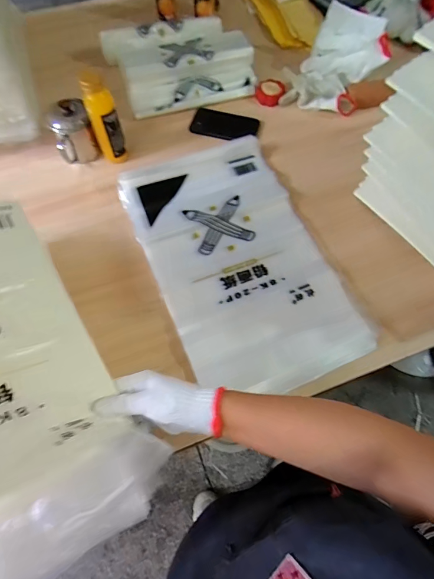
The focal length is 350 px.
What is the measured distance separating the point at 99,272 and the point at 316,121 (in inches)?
23.02

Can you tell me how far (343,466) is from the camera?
0.35 metres

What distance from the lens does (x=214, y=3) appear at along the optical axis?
34.94 inches

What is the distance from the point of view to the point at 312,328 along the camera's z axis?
1.931 feet

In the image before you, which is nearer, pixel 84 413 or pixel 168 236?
pixel 84 413

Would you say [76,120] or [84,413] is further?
[76,120]

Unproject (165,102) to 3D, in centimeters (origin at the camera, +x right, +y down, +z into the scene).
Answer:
(-11.1, -40.9, 77.5)

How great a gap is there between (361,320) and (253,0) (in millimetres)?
888

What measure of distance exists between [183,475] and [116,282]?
88.7 cm

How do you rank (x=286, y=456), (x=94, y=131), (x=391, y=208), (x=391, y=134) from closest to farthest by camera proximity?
1. (x=286, y=456)
2. (x=391, y=134)
3. (x=391, y=208)
4. (x=94, y=131)

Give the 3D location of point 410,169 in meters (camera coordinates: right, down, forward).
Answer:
(0.294, -0.182, 0.539)

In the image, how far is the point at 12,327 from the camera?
1.372 ft

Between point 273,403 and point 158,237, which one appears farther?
point 158,237

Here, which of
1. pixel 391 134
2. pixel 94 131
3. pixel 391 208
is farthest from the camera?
pixel 94 131

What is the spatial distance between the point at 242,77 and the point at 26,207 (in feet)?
1.78

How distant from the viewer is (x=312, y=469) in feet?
1.21

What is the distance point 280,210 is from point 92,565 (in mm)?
1187

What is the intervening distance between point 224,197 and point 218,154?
0.10 m

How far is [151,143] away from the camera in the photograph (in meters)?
0.75

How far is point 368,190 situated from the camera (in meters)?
0.67

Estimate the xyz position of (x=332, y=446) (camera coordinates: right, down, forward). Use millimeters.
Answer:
(117, 159, 360)

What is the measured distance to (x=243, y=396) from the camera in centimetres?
40.5

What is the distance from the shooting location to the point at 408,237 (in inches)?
24.20
